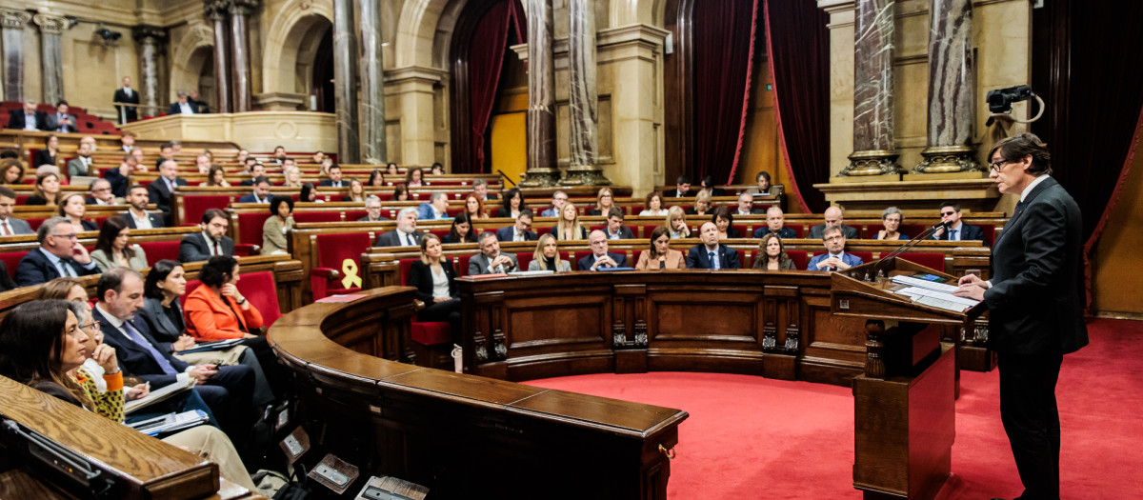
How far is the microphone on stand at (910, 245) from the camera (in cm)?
261.3
